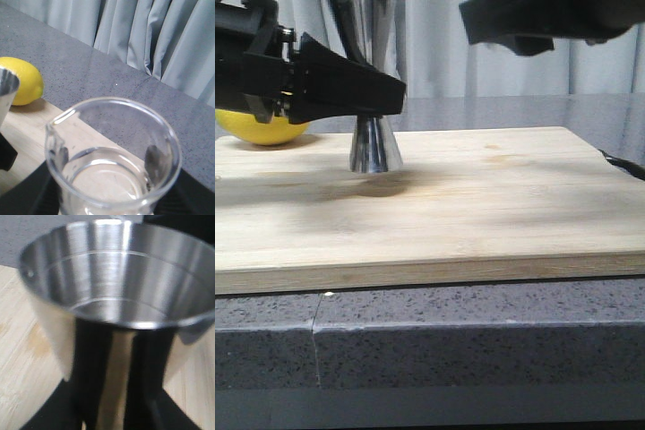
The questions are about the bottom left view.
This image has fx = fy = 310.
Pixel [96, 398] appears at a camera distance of 68 millimetres.
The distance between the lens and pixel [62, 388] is 88 millimetres.
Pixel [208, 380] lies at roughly 231 millimetres from the camera.
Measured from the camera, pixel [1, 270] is 309 millimetres away.
